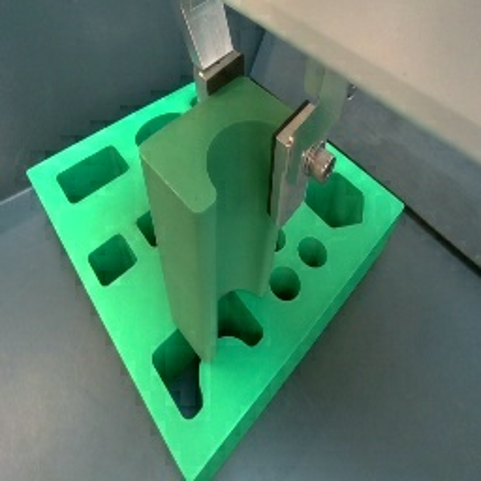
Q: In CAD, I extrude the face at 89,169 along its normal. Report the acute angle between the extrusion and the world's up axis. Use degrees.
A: 87
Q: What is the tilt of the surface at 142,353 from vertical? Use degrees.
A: 89
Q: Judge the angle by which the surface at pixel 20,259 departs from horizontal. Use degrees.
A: 0
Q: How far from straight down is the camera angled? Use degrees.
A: 40
